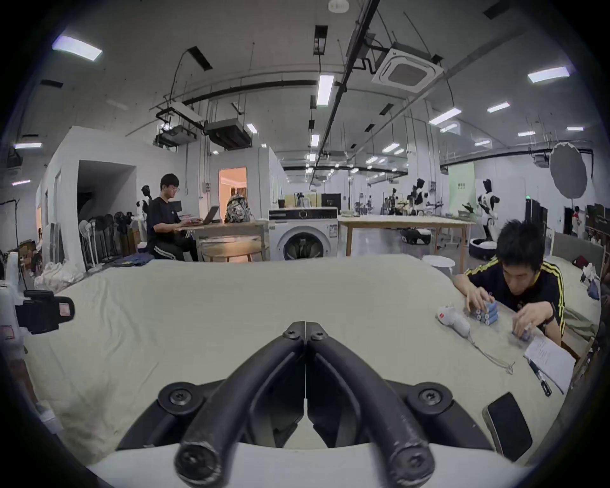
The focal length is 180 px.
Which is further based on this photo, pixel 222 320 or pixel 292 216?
pixel 292 216

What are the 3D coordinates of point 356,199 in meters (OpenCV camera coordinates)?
(2.392, -2.053, 7.982)

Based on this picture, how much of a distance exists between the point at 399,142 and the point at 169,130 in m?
8.915

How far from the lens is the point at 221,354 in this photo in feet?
1.092

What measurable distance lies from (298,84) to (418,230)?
4.329 meters

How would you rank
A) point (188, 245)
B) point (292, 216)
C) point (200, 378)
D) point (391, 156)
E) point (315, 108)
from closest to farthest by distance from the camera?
point (200, 378) → point (292, 216) → point (188, 245) → point (315, 108) → point (391, 156)

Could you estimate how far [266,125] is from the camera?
282.72 inches

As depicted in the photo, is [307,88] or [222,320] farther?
[307,88]

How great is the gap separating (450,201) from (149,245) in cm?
634.8

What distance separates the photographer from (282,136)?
24.887 ft

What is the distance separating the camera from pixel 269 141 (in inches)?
303.33

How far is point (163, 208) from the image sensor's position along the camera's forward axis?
1497mm

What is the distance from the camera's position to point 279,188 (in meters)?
7.894

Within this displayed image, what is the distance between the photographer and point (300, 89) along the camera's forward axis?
193.84 inches

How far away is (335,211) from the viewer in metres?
1.497

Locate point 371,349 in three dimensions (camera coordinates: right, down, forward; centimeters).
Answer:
(15.1, 23.9, 34.9)

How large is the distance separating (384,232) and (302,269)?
5.799m

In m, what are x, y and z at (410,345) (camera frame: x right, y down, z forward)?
(0.249, 0.239, 0.336)

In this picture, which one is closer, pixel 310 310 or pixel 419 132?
pixel 310 310

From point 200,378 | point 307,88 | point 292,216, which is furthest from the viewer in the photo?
point 307,88

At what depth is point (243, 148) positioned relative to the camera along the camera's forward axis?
19.105 feet

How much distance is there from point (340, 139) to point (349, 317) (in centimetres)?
942.7

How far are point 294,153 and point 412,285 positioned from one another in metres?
8.807
